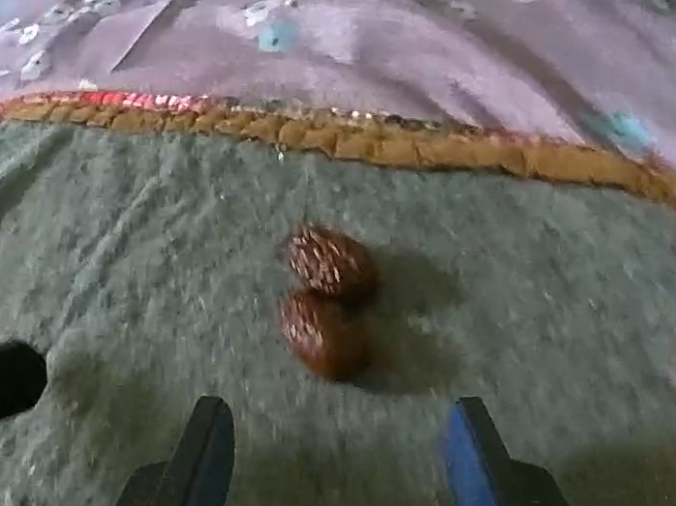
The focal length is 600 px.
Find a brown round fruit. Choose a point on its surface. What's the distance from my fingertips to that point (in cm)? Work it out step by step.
Where the fingertips would meet: at (336, 429), depth ~ 12.9 cm
Brown round fruit: at (326, 342), depth ~ 15.2 cm
Forward = object depth - fingertip depth = 15.2 - 12.9 = 2.3 cm
Right of the fingertips ~ -0.2 cm
Down from the fingertips ~ -1.7 cm
Distance = sqrt(forward**2 + right**2 + down**2) = sqrt(2.3**2 + (-0.2)**2 + (-1.7)**2) = 2.9 cm
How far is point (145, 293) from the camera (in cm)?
19.1
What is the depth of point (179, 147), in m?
0.228
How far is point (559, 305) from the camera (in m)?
0.155
